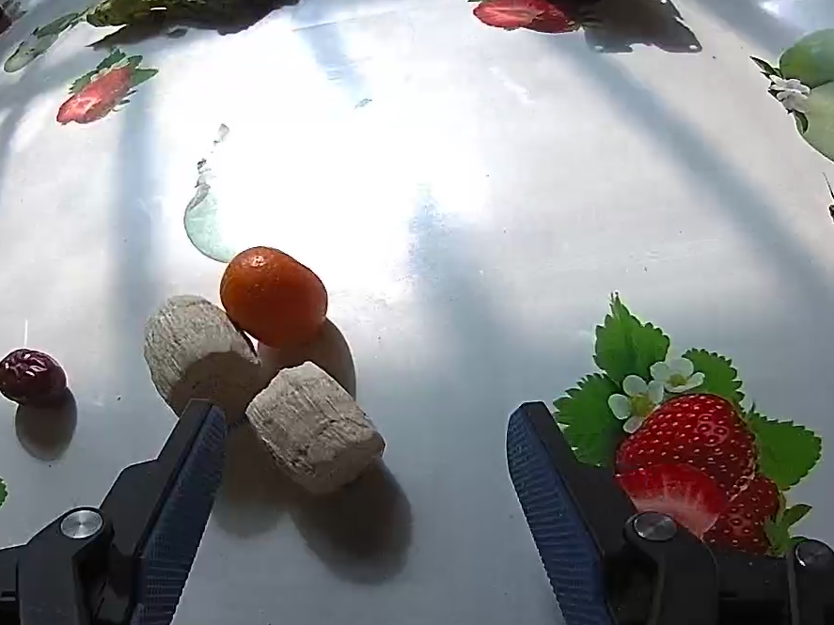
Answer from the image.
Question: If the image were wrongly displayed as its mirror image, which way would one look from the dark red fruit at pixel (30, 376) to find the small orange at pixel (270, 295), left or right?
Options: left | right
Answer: left

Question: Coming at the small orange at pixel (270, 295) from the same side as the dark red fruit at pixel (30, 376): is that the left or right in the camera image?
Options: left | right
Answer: left

